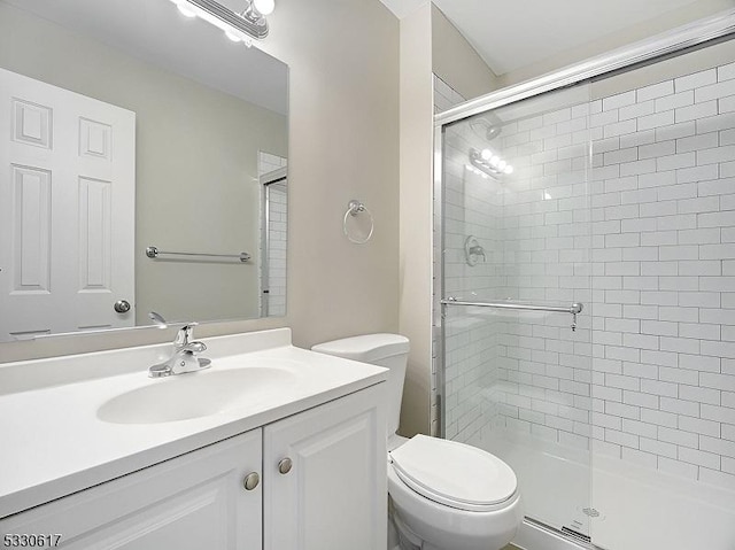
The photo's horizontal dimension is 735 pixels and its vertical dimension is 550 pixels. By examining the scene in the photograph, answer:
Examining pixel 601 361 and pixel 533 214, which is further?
pixel 601 361

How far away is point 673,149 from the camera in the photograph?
2.03m

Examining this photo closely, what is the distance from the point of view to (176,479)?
0.62 meters

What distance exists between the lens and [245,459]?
0.71m

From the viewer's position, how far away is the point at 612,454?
2.14m

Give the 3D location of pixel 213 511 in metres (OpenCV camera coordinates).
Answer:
(-0.28, 0.43, 0.66)

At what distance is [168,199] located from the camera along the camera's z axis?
3.75 ft

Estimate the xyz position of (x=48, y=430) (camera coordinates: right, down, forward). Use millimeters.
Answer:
(-572, 278, 655)

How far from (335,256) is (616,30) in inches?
86.3

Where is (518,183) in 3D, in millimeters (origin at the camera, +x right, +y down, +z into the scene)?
(783, -476, 1893)

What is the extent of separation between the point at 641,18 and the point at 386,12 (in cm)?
146

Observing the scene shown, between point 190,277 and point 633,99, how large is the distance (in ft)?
8.43

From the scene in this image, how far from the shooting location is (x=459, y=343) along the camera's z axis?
6.50 ft

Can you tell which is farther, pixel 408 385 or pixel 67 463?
pixel 408 385

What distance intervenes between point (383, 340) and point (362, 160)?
0.89 m

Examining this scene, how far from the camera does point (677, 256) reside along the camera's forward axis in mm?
2020

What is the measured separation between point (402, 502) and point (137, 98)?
1.54 meters

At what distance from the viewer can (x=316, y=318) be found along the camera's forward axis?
155cm

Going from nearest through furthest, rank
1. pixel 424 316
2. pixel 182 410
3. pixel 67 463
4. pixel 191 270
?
pixel 67 463
pixel 182 410
pixel 191 270
pixel 424 316

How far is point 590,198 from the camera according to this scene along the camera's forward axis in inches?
64.4

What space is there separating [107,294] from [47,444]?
52 centimetres

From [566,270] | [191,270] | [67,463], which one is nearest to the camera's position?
[67,463]

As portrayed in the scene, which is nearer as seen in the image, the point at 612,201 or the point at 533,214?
the point at 533,214
